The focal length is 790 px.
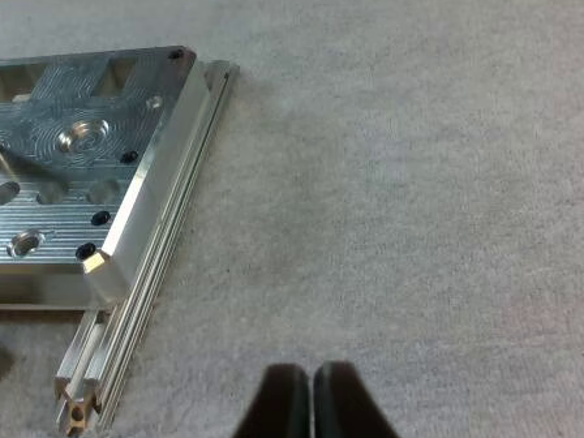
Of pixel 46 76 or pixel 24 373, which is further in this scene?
pixel 46 76

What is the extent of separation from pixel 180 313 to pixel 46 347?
0.252 ft

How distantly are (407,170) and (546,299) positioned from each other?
0.387ft

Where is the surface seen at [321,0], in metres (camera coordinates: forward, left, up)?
(0.619, -0.023, 0.171)

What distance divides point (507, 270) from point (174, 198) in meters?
0.193

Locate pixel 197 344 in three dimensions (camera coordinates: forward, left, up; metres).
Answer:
(0.415, 0.049, -0.066)

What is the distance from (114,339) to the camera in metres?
0.401

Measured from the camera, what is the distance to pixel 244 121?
535 millimetres

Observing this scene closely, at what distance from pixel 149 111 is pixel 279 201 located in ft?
0.310

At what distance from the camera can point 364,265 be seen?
0.427 m

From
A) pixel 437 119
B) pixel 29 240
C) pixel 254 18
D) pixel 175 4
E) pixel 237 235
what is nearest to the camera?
pixel 29 240

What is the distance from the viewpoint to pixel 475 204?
0.439 m

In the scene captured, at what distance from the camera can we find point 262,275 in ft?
1.435

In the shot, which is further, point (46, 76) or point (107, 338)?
point (46, 76)

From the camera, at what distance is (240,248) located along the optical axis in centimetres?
45.5

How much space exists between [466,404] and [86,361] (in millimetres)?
184

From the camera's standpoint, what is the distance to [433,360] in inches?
14.90

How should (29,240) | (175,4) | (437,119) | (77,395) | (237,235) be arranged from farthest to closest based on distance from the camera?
(175,4) > (437,119) > (237,235) > (29,240) > (77,395)

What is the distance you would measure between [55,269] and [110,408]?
0.244ft

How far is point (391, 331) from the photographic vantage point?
15.53 inches

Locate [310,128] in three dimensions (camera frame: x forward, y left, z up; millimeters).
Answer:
(514, -12, 59)

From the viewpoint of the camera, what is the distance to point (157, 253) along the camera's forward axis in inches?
17.57
